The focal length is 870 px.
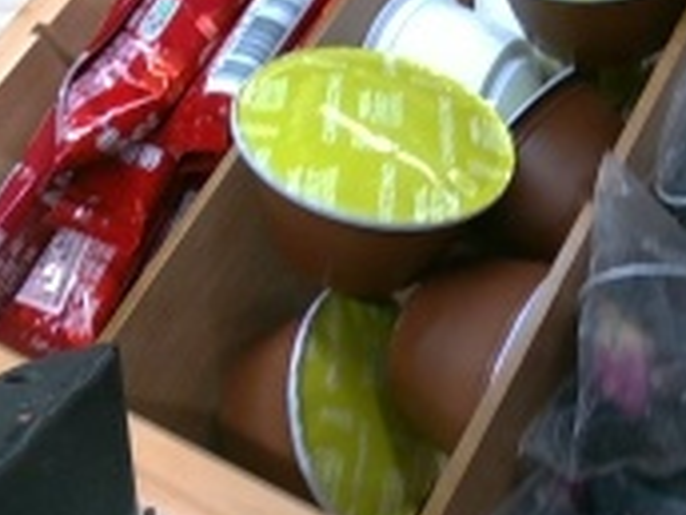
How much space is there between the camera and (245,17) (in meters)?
0.195

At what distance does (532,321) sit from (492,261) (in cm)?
3.0

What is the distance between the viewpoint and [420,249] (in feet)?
0.511

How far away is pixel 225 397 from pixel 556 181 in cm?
8.1

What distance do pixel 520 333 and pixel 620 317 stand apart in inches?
0.67

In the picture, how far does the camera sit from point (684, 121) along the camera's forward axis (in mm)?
162

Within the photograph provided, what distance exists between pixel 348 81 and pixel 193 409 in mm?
74

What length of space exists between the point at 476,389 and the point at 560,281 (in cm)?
2.7

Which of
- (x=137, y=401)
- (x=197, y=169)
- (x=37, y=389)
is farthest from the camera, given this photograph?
(x=197, y=169)

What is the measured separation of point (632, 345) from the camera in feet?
0.439

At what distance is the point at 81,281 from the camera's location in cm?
20.8

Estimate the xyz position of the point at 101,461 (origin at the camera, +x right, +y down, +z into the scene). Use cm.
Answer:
(-2.2, 1.9, 8.3)

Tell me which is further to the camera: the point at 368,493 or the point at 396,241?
the point at 368,493

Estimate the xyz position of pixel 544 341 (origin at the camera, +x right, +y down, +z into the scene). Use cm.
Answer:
(3.5, 1.4, 14.5)

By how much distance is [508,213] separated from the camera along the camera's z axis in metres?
0.178

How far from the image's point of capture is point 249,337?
0.629 ft

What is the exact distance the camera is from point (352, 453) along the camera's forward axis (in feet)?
0.555

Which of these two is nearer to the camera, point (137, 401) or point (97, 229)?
point (137, 401)

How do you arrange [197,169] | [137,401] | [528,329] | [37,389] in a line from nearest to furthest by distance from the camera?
[37,389], [528,329], [137,401], [197,169]

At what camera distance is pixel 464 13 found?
206 mm

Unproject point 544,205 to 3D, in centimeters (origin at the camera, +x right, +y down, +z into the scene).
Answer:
(4.1, -1.1, 17.5)

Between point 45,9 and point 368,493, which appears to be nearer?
point 368,493

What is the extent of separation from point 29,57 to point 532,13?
0.383 ft
